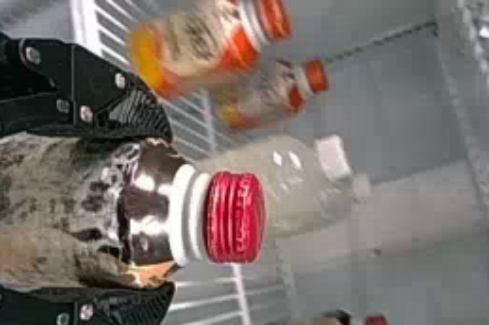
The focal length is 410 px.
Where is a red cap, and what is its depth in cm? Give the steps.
Position in the image: (235, 197)
Edges: (235, 174), (235, 261)
Span in pixels = 261 - 174 = 87 px
Actual span ≈ 3.6 cm
Distance = focal length × actual span / span in pixels = 410 × 3.6 / 87 = 17.0 cm
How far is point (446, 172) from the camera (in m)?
0.542
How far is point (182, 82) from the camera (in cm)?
34.4
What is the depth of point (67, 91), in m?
0.127
